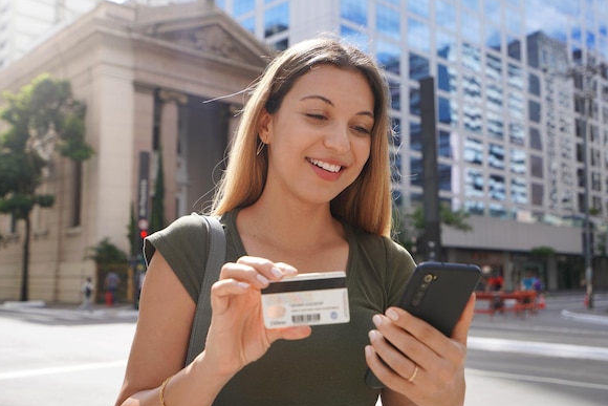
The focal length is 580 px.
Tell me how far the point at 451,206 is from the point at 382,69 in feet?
154

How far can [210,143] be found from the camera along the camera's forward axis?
36.3 metres

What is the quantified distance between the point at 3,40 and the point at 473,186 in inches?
2186

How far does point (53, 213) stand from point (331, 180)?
107 ft

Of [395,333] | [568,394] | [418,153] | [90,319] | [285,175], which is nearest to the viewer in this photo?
[395,333]

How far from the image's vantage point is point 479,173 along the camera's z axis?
51.0 meters

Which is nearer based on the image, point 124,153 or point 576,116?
point 124,153

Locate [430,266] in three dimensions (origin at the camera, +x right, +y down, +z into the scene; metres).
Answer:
(0.28, 0.14, 1.29)

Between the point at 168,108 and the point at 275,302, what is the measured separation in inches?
1231

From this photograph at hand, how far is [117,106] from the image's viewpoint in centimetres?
2903

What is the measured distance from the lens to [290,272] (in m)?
1.29

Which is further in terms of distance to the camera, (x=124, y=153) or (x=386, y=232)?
(x=124, y=153)

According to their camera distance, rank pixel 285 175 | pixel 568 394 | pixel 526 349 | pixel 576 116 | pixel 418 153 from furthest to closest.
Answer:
1. pixel 576 116
2. pixel 418 153
3. pixel 526 349
4. pixel 568 394
5. pixel 285 175

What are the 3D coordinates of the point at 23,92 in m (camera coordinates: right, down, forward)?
(-13.21, -5.18, 27.61)

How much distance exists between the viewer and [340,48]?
192 centimetres

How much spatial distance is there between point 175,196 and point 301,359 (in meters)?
31.6

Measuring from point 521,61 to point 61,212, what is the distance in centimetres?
4689

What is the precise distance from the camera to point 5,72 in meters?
34.5

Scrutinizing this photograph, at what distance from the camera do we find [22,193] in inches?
1118

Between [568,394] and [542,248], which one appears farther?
[542,248]

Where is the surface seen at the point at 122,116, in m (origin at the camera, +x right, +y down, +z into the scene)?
(-9.05, -4.27, 29.10)

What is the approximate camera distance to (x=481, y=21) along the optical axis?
179 feet

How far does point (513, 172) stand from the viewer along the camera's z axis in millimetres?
54769
